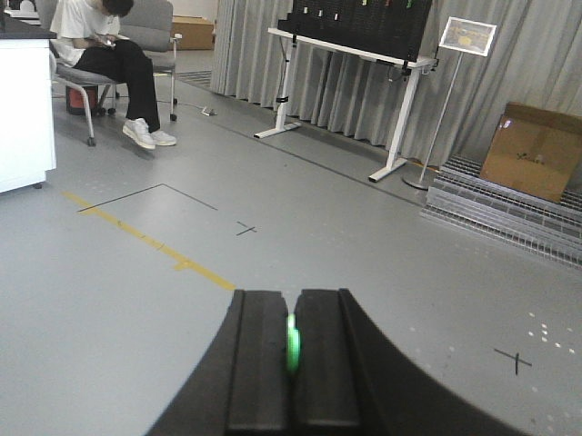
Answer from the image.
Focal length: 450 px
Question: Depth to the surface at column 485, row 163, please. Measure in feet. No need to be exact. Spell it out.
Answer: ten feet

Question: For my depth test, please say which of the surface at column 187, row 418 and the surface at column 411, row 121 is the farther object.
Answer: the surface at column 411, row 121

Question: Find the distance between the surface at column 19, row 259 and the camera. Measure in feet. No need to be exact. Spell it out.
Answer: six feet

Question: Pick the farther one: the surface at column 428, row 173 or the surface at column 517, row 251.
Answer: the surface at column 428, row 173

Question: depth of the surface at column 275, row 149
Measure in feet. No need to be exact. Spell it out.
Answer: eleven feet

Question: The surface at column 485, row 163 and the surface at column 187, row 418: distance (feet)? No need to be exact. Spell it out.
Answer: ten feet

